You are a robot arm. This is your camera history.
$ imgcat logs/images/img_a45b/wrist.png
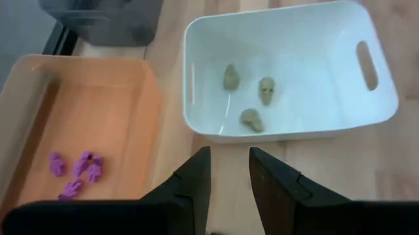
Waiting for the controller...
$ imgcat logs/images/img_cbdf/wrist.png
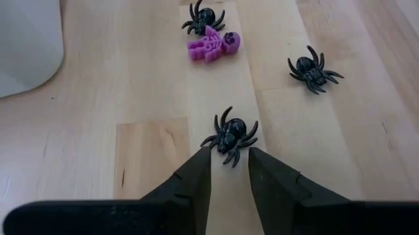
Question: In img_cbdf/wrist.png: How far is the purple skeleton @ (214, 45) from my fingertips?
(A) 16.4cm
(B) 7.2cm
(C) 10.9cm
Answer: B

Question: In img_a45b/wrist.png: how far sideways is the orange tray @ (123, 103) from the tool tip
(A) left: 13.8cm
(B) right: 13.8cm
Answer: A

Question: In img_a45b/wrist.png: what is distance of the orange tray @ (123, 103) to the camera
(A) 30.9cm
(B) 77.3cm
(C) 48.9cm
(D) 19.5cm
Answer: A

